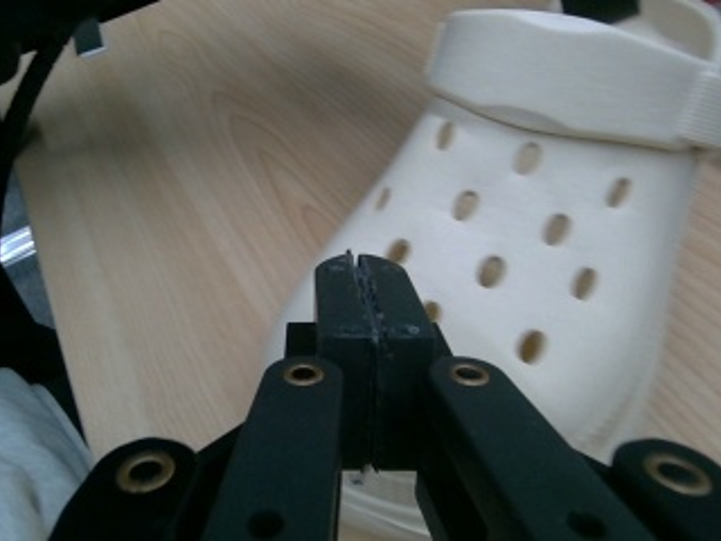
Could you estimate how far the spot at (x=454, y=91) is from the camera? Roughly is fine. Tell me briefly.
In this image, the depth of the spot at (x=454, y=91) is roughly 15 cm.
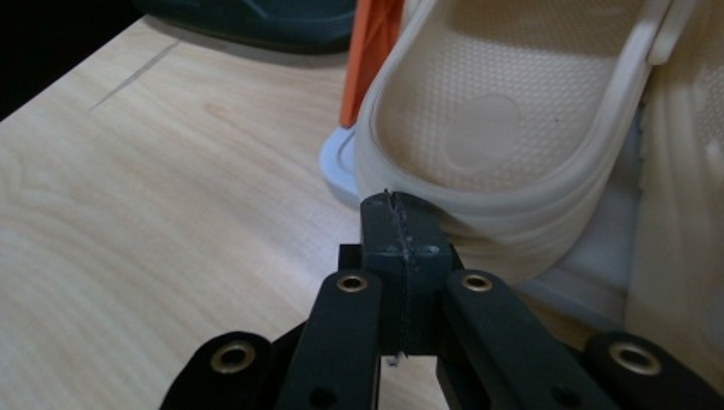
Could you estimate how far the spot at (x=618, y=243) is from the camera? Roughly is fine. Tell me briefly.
In this image, the depth of the spot at (x=618, y=243) is roughly 13 cm.
